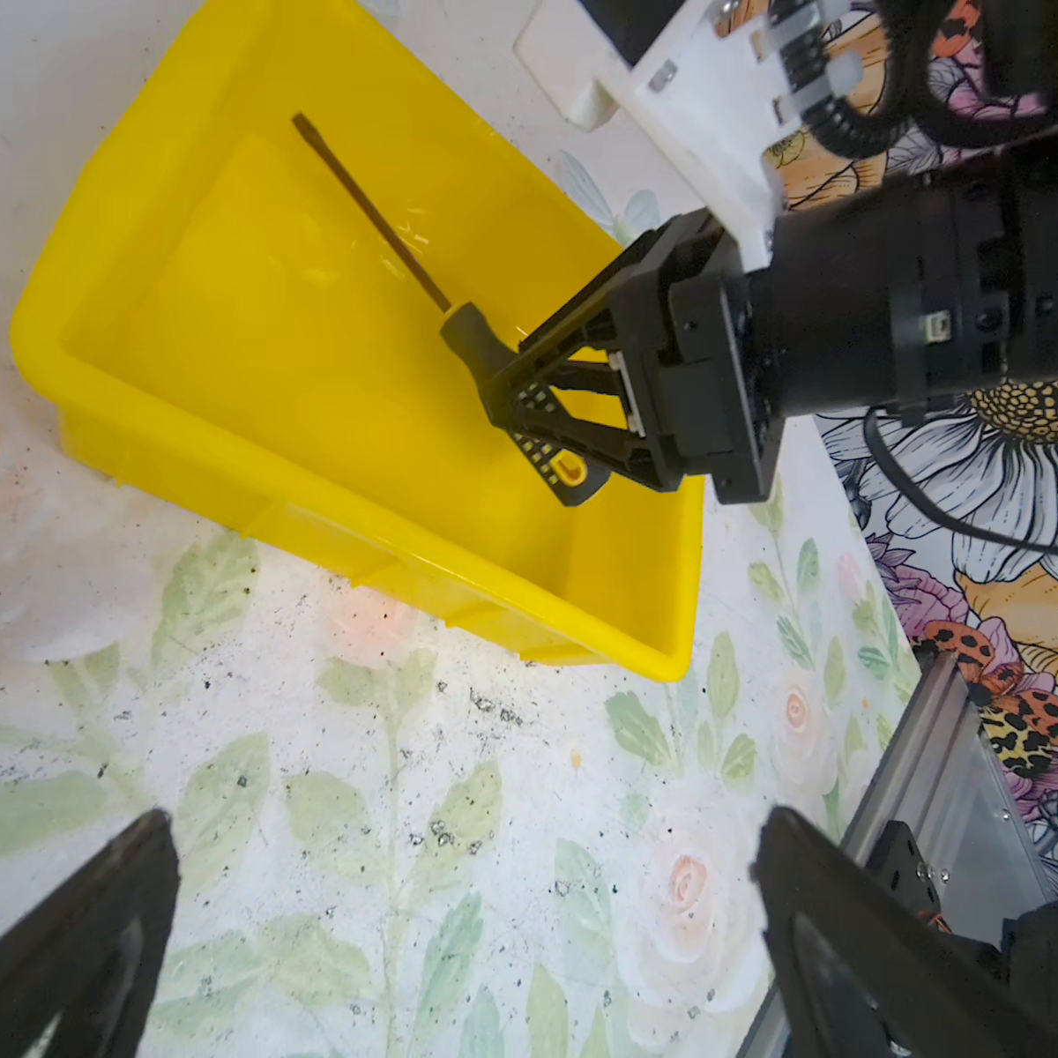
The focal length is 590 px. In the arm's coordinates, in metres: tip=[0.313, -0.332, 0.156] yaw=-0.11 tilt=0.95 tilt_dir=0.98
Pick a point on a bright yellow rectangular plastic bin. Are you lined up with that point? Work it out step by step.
Bright yellow rectangular plastic bin: pixel (224, 332)
Going straight down, the gripper lands at: (245, 793)
Gap right in the image ≈ -0.028 m
Gap up in the image ≈ 0.162 m
Image right, in the arm's axes = (cos(yaw), sin(yaw)) = (cos(-0.11), sin(-0.11)) = (0.994, -0.110)
Image up, in the arm's axes = (-sin(yaw), cos(yaw)) = (0.110, 0.994)
Move = gap right × image right + gap up × image up = -0.028 × (0.994, -0.110) + 0.162 × (0.110, 0.994) = (-0.010, 0.164) m
New position = tip + move = (0.313, -0.332) + (-0.010, 0.164) = (0.303, -0.168) m
Distance to move = √((-0.010)² + 0.164²) = 0.164 m
Lined up (within 0.02 m)? 0.164 ≥ 0.02, so no
